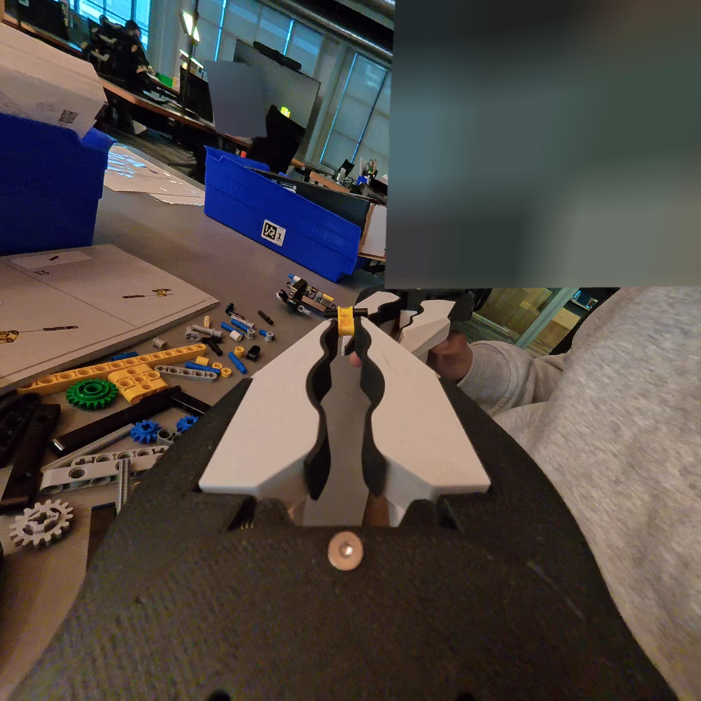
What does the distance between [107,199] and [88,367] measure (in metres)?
0.351

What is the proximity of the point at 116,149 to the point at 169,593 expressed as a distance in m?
0.862

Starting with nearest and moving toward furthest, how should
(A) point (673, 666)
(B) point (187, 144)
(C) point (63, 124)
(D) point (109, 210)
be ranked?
(A) point (673, 666) → (C) point (63, 124) → (D) point (109, 210) → (B) point (187, 144)

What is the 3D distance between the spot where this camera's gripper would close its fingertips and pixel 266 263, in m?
0.352

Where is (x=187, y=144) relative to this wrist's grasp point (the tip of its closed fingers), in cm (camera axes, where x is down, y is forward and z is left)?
(-155.6, 209.2, 124.4)

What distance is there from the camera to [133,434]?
15.7cm

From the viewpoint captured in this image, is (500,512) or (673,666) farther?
(673,666)

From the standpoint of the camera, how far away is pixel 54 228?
0.247 metres

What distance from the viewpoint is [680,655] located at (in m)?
0.119

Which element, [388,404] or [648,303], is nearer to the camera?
[388,404]

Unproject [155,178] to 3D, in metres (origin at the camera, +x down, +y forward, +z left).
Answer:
(-0.331, 0.566, 0.375)

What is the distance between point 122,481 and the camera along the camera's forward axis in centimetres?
13.2

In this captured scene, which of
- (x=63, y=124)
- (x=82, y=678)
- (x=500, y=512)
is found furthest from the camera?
(x=63, y=124)

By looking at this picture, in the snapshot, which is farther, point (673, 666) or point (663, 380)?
point (663, 380)

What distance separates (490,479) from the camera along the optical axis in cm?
6.6

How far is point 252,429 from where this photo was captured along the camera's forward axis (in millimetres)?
77

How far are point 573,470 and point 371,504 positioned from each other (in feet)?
0.444

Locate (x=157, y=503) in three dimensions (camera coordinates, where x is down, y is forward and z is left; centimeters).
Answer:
(3.1, 6.1, 4.0)

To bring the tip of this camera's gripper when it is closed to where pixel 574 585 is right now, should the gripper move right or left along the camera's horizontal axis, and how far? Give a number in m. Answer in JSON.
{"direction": "right", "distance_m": 0.038}

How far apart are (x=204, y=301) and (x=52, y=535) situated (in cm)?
21.6

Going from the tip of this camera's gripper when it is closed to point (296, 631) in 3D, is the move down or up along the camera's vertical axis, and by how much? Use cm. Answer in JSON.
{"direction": "down", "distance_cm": 5.4}

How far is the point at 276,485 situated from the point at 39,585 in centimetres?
11.8

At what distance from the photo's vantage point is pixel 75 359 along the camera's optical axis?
0.174 metres

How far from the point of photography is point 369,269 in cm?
191.7

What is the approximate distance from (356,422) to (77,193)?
0.303m

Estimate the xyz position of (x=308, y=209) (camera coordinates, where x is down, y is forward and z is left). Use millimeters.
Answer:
(-221, 462, 66)

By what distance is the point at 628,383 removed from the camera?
18.1 cm
